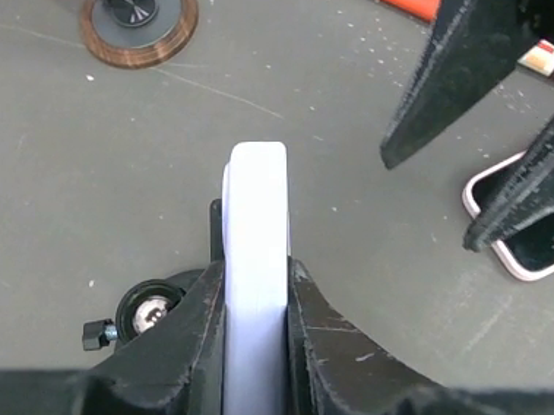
Query: i need the depth for the spot at pixel (430, 235)
Result: 37.8 cm
Query: I'd like to know the distance between the spot at pixel (361, 91) and the spot at pixel (9, 76).
Result: 27.0 cm
Query: At what distance from the camera does the spot at pixel (187, 339) appear?
Result: 9.1 cm
Query: Distance from camera: which is greater, the spot at pixel (361, 91) or the spot at pixel (225, 357)?
Result: the spot at pixel (361, 91)
Query: How far back from the lens is the spot at pixel (108, 411)?
Result: 4.2 cm
Query: Compute the depth of the spot at pixel (9, 76) in camera coordinates.
Result: 43.2 cm
